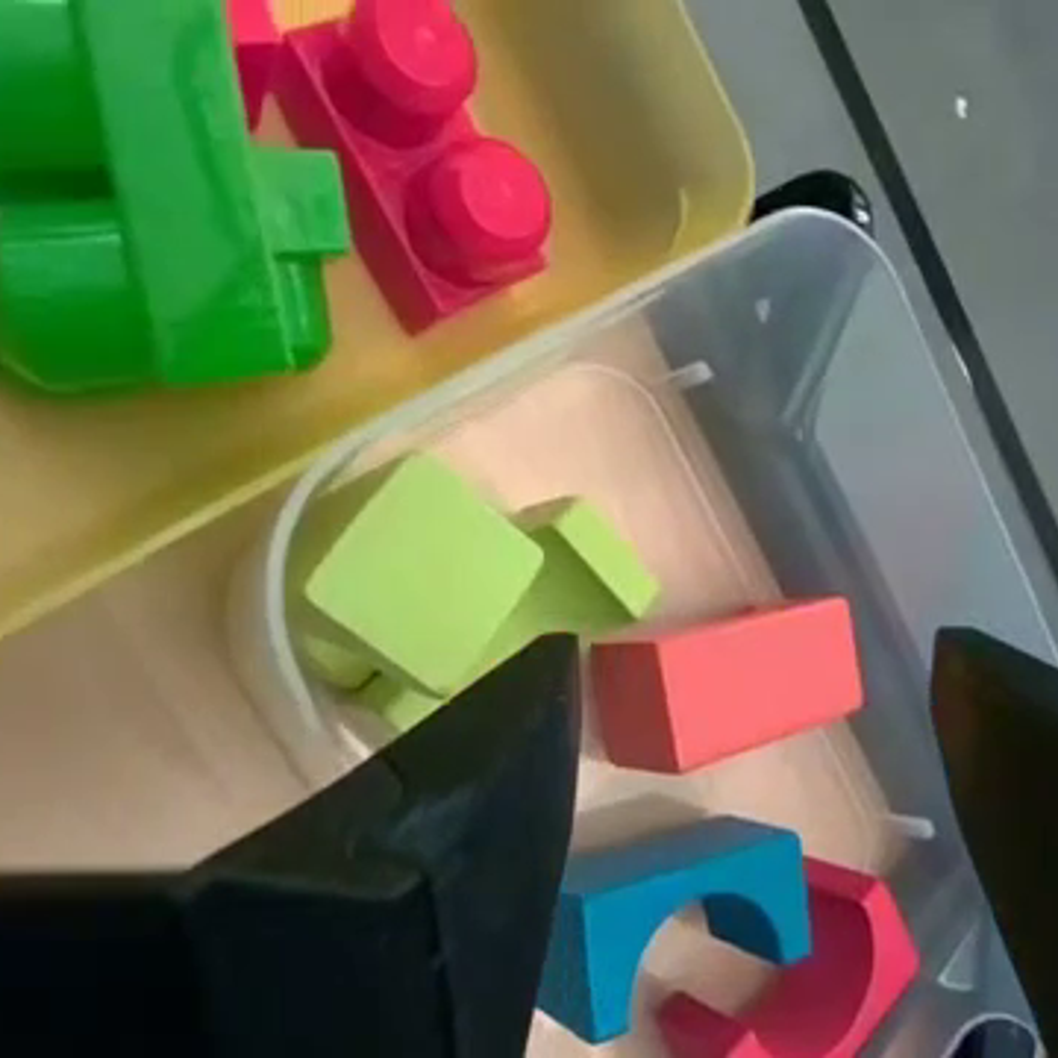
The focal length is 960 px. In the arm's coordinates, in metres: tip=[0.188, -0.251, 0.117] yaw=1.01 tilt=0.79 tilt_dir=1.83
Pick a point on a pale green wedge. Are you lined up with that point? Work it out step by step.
Pale green wedge: pixel (421, 574)
Spot straight below the gripper: (394, 698)
Offset right in the picture ~ -0.019 m, after correcting for the viewing angle (in raw pixels, the point is right of the landing spot)
Offset up in the picture ~ 0.017 m
Picture right, in the arm's axes = (cos(yaw), sin(yaw)) = (cos(1.01), sin(1.01)) = (0.532, 0.847)
Picture up, in the arm's axes = (-sin(yaw), cos(yaw)) = (-0.847, 0.532)
Move = offset right * picture right + offset up * picture up = -0.019 * (0.532, 0.847) + 0.017 * (-0.847, 0.532) = (-0.025, -0.007) m
Goal = tip + move = (0.188, -0.251) + (-0.025, -0.007) = (0.163, -0.258) m
Length of the move = sqrt((-0.025)**2 + (-0.007)**2) = 0.026 m
Lined up (within 0.02 m)? 0.026 >= 0.02, so no
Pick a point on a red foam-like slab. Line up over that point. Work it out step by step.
Red foam-like slab: pixel (724, 683)
Spot straight below the gripper: (394, 698)
Offset right in the picture ~ 0.063 m
Offset up in the picture ~ 0.003 m
Picture right, in the arm's axes = (cos(yaw), sin(yaw)) = (cos(1.01), sin(1.01)) = (0.532, 0.847)
Picture up, in the arm's axes = (-sin(yaw), cos(yaw)) = (-0.847, 0.532)
Move = offset right * picture right + offset up * picture up = 0.063 * (0.532, 0.847) + 0.003 * (-0.847, 0.532) = (0.031, 0.055) m
Goal = tip + move = (0.188, -0.251) + (0.031, 0.055) = (0.219, -0.196) m
Length of the move = sqrt(0.031**2 + 0.055**2) = 0.063 m
Lined up already (within 0.02 m)? 0.063 >= 0.02, so no
